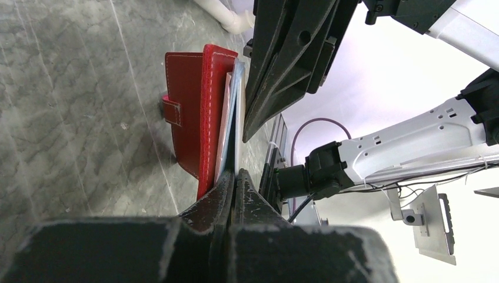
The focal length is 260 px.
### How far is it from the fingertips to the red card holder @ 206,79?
56 mm

